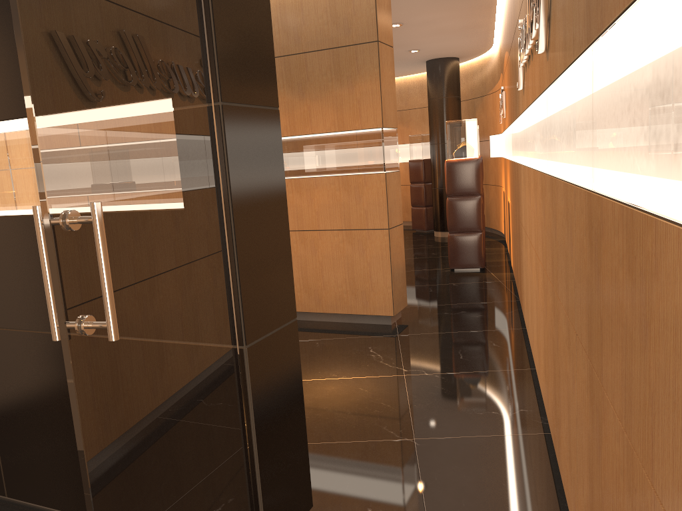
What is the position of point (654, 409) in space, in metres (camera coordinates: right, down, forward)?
(0.58, 0.29, 1.09)

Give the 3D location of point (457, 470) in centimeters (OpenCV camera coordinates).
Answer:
(59, 109, 299)

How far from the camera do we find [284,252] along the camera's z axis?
7.98 feet

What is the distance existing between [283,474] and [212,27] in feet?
5.69

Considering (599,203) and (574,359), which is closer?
(599,203)

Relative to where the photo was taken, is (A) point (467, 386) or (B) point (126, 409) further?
(A) point (467, 386)

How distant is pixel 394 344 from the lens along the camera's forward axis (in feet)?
16.6

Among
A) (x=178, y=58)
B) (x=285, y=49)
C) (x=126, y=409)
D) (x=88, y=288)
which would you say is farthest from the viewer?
(x=285, y=49)

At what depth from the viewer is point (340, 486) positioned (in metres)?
2.92

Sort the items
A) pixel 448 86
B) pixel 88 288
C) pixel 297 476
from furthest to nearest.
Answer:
pixel 448 86 → pixel 297 476 → pixel 88 288

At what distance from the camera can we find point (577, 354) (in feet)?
6.68

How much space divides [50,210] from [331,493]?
211 centimetres

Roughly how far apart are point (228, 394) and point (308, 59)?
4.10m

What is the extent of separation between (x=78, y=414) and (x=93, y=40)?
34.7 inches

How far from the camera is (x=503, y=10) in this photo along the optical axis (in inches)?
297

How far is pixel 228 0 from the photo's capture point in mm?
2069

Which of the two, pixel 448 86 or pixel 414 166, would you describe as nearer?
pixel 448 86

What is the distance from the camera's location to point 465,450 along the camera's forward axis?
318cm

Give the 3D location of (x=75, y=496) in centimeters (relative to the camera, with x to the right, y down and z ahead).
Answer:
(-122, 111, 271)

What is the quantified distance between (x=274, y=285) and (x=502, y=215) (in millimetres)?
8760

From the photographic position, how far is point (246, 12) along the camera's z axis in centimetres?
217

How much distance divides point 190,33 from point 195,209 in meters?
0.57

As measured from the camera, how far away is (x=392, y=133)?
18.2ft
